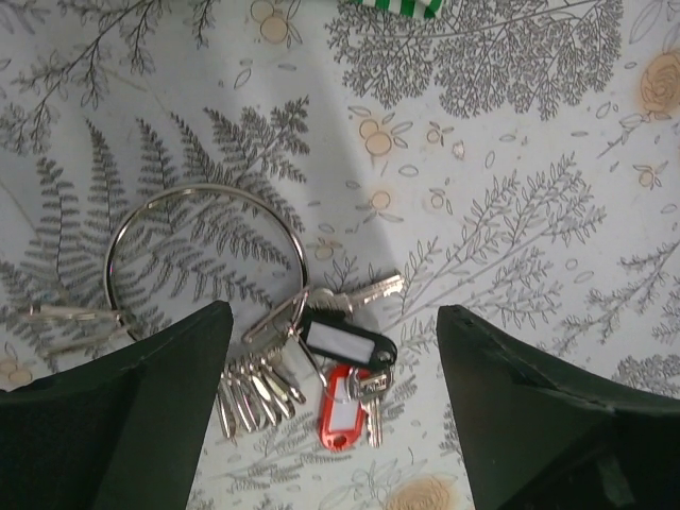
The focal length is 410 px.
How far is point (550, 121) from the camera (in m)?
0.19
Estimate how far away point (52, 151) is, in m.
0.15
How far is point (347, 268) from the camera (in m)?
0.19
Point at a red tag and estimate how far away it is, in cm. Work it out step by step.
Location: (341, 424)
Edge pixels: (321, 406), (363, 410)
Size in pixels = √((363 − 321)² + (410 − 406)²) = 42 px
Real size ≈ 2.2 cm
Depth = focal length × real size ÷ size in pixels = 410 × 2.2 ÷ 42 = 21.5 cm
